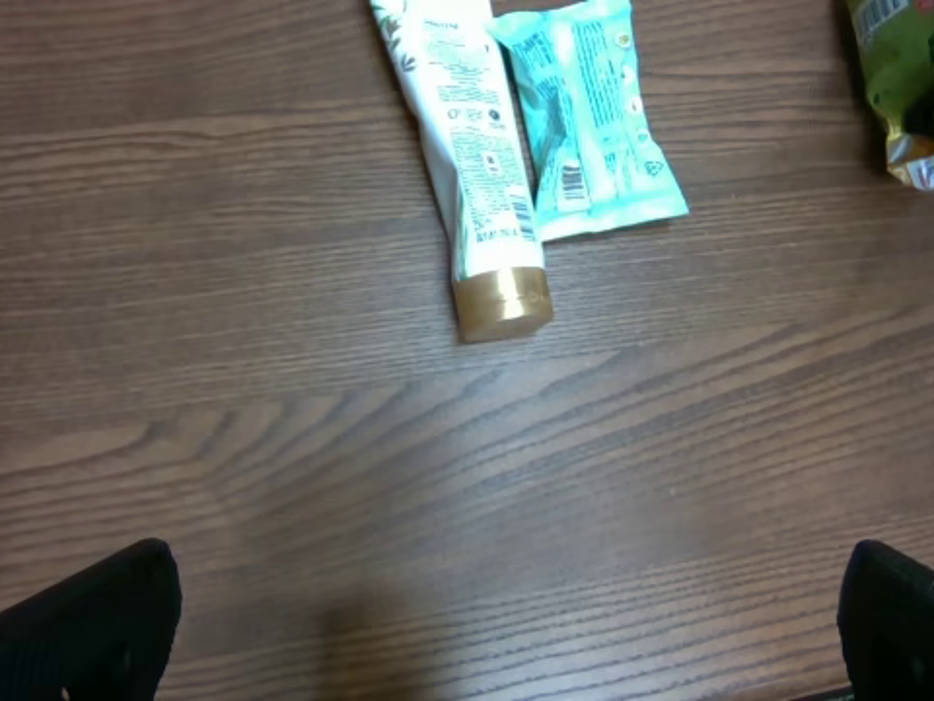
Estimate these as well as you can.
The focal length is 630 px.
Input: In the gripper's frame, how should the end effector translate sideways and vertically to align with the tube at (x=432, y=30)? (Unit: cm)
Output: 3.5 cm left / 7.9 cm up
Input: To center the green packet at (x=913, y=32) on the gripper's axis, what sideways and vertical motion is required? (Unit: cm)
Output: 23.0 cm right / 7.9 cm up
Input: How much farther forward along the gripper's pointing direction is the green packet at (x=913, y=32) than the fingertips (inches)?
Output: ~12.6 in
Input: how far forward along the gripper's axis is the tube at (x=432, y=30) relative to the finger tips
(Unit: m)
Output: ~0.303 m
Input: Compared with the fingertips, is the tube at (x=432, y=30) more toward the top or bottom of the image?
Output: top
